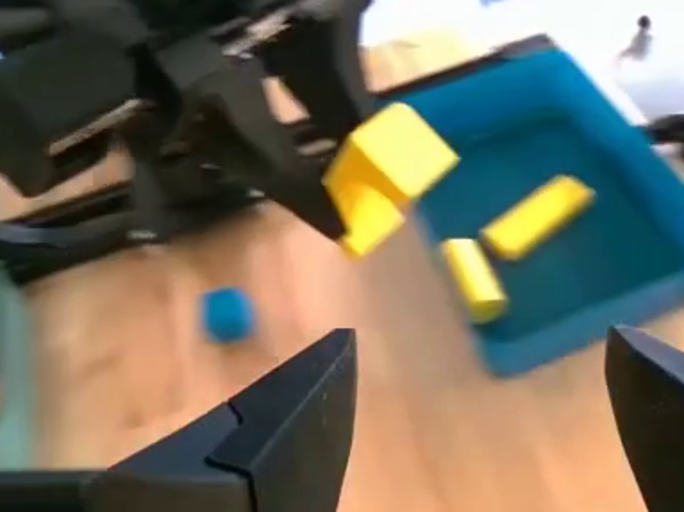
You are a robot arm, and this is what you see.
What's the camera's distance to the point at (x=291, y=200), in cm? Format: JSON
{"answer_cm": 23.2}
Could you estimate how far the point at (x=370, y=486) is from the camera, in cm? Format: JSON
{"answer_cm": 37.8}
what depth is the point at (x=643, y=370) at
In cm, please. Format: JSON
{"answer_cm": 8.3}
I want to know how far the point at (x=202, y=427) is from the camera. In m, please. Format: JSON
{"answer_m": 0.073}
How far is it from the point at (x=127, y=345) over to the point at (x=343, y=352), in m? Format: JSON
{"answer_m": 0.441}
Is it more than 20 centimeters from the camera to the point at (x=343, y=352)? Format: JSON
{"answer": false}
